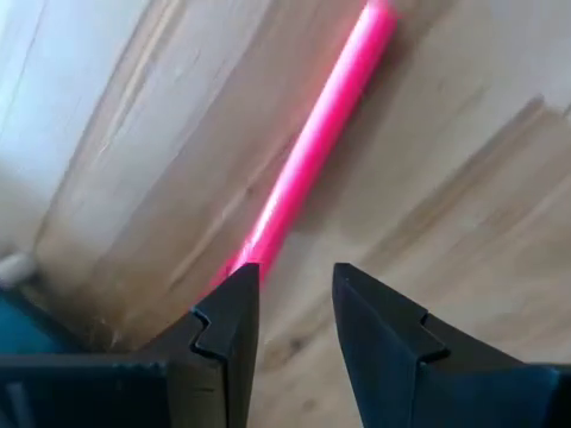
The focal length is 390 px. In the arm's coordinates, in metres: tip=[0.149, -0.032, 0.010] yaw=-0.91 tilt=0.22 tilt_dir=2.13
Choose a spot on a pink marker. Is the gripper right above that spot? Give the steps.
Pink marker: pixel (314, 151)
Where the gripper would land: (313, 246)
Error right in the picture ≈ 0.000 m
Error up in the picture ≈ 0.034 m
Picture right, in the arm's axes = (cos(yaw), sin(yaw)) = (cos(-0.91), sin(-0.91)) = (0.614, -0.790)
Picture up, in the arm's axes = (-sin(yaw), cos(yaw)) = (0.790, 0.614)
Move = error right × picture right + error up × picture up = 0.000 × (0.614, -0.790) + 0.034 × (0.790, 0.614) = (0.027, 0.021) m
Target = tip + move = (0.149, -0.032) + (0.027, 0.021) = (0.176, -0.011) m
Distance to move = √(0.027² + 0.021²) = 0.034 m
Lined up (within 0.02 m)? 0.034 ≥ 0.02, so no
